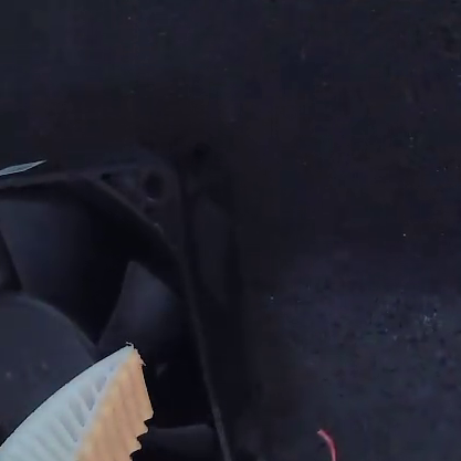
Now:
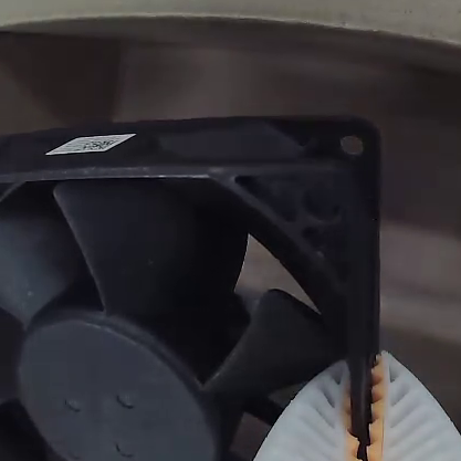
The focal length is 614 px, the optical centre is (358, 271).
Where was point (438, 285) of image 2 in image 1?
out of view
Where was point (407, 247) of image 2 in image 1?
out of view
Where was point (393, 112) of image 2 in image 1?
out of view
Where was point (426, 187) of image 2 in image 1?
out of view
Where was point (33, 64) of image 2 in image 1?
out of view
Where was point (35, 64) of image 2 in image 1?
out of view
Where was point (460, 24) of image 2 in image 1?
out of view
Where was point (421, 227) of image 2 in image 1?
out of view
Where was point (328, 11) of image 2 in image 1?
out of view
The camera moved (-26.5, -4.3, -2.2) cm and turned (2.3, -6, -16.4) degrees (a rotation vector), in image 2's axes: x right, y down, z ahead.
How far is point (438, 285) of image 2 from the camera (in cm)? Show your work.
In image 1: out of view, so can't triangulate
Estimated depth ≈ 20.1 cm
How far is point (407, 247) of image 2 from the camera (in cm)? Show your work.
In image 1: out of view, so can't triangulate
Estimated depth ≈ 20.0 cm
